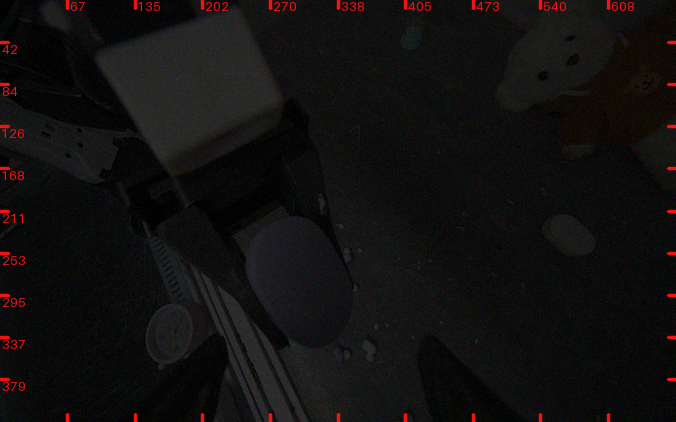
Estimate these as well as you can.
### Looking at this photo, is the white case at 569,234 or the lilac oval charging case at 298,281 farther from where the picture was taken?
The white case is the farther one.

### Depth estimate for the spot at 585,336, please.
The depth is 327 mm.

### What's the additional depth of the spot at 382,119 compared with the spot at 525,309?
119 mm behind.

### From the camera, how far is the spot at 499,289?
It's about 357 mm away.

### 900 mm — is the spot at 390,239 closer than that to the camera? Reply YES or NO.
YES

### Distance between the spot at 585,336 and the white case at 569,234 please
131 mm or so.

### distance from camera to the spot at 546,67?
It's about 360 mm away.

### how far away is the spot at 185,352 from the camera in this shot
It's roughly 362 mm from the lens.

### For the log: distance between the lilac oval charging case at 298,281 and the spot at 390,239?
Roughly 320 mm.

